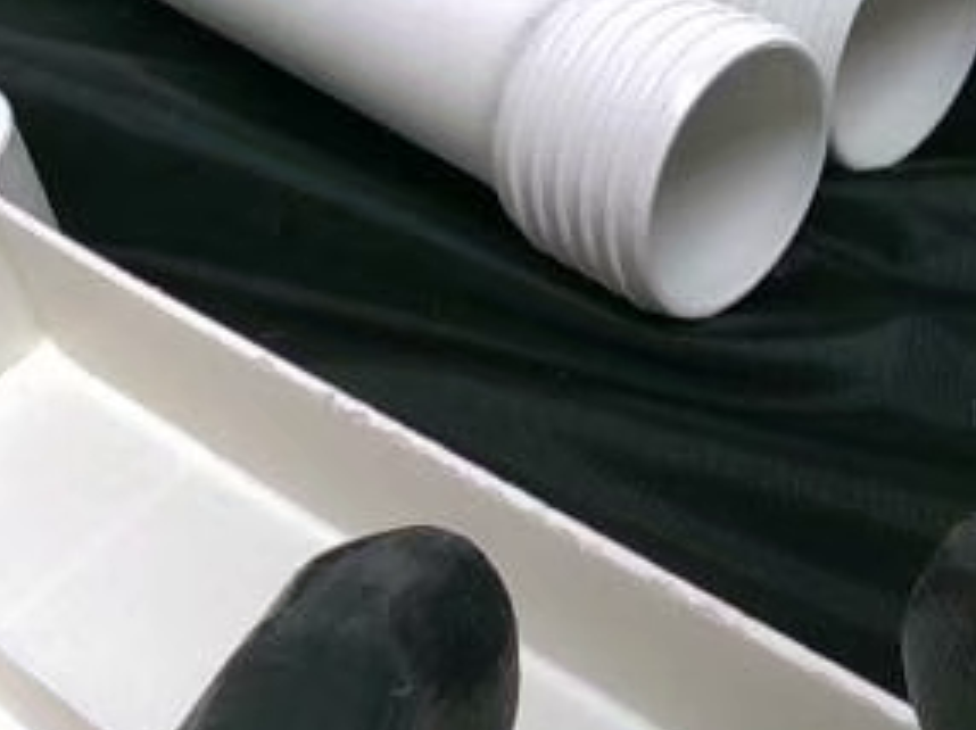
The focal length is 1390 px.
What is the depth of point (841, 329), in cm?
21.9
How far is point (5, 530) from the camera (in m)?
0.203
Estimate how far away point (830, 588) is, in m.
0.187
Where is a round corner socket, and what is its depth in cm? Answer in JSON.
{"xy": [660, 114], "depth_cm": 19.9}
